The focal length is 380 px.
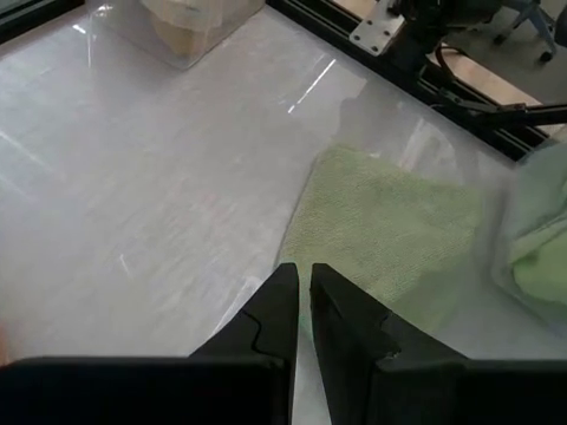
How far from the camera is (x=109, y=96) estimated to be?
1.314ft

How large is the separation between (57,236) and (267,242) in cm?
18.3

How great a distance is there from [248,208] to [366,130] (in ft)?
0.67

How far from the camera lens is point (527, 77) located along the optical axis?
2.48 meters

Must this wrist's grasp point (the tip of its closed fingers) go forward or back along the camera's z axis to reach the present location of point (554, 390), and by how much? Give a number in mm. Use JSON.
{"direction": "back", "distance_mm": 73}

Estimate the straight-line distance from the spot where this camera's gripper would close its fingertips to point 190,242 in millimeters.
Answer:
253

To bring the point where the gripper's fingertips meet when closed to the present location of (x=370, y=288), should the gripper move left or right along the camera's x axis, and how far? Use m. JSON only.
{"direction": "right", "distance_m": 0.078}

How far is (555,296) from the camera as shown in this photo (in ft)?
1.25

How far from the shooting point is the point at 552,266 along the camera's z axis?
37.4 centimetres

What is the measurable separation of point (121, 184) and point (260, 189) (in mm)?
136

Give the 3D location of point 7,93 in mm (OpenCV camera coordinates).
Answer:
(-272, -117, 366)

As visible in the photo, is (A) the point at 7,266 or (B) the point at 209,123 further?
(B) the point at 209,123

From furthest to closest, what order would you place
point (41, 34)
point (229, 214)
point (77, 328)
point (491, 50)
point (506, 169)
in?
point (491, 50) → point (506, 169) → point (41, 34) → point (229, 214) → point (77, 328)

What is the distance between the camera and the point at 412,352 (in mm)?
61

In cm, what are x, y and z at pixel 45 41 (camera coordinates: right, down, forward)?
(-26.4, -18.9, 41.3)

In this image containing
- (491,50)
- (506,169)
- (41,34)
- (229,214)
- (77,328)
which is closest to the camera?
(77,328)

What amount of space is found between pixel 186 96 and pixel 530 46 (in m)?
3.08

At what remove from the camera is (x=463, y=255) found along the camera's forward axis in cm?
43.3

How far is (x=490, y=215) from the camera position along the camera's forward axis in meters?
0.48

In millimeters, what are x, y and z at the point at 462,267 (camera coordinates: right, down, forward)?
(196, 60, 425)

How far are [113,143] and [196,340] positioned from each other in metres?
0.21

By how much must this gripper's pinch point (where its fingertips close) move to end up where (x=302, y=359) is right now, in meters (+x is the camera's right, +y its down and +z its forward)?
(0.010, 0.105, 0.214)

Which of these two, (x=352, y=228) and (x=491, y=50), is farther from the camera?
(x=491, y=50)

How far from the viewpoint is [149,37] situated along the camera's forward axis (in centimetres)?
45.6

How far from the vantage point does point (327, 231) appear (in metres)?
0.40
